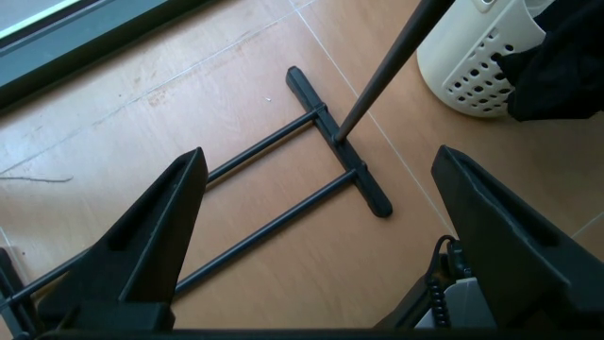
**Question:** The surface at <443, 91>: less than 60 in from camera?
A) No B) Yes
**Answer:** B) Yes

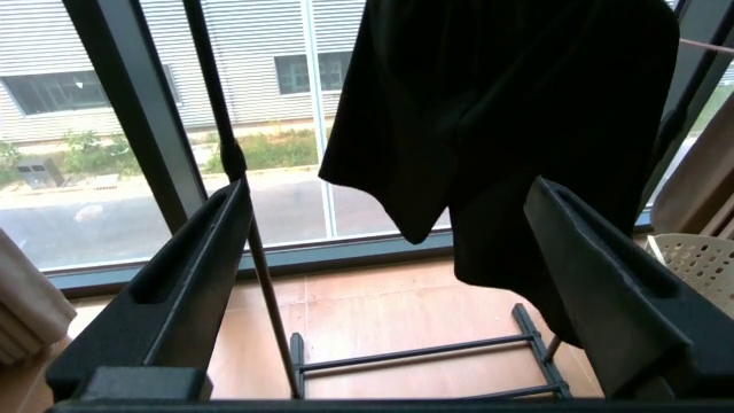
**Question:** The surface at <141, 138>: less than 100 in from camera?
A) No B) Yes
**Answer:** B) Yes

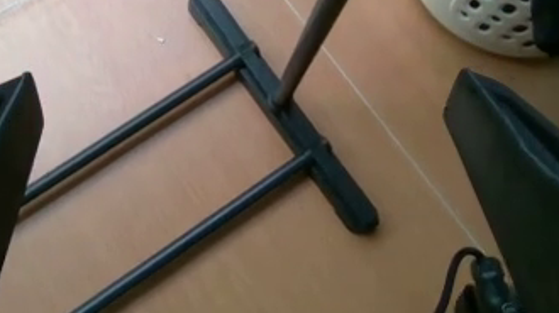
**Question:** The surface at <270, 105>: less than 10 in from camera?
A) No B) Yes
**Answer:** A) No

